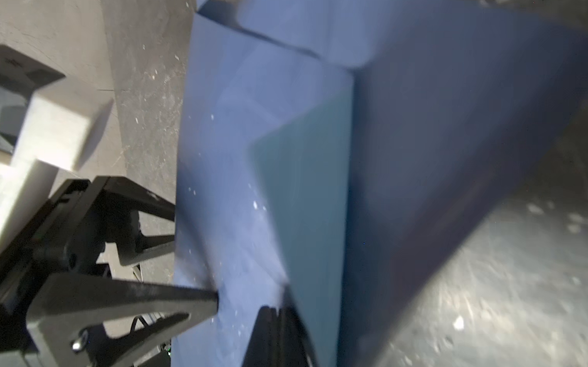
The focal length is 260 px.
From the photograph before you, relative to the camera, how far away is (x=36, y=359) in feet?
0.348

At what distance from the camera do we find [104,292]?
0.117 metres

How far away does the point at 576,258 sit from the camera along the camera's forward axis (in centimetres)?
10.0

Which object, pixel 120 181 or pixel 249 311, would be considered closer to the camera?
pixel 249 311

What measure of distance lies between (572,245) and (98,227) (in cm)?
23.1

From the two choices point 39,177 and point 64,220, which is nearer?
point 39,177

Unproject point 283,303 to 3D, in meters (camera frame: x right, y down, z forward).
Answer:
(-0.005, 0.044, 0.104)

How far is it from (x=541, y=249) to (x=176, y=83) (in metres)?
0.336

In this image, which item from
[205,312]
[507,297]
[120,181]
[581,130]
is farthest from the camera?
[120,181]

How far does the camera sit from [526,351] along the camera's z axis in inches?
4.56

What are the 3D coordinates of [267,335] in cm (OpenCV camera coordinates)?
(-0.8, 4.2, 7.9)

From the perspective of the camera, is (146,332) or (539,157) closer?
(539,157)

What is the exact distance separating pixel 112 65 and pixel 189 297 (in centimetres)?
57.7

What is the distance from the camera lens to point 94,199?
15.2 centimetres

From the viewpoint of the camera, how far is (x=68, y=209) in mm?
141

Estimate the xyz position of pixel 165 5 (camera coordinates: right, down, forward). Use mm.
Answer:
(-152, -195, 286)

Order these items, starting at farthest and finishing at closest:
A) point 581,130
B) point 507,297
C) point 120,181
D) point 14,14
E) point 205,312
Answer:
point 14,14, point 120,181, point 205,312, point 507,297, point 581,130

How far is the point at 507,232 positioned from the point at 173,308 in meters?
0.156

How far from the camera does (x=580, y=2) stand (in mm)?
86

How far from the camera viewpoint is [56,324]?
0.104 m

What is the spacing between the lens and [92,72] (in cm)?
56.0
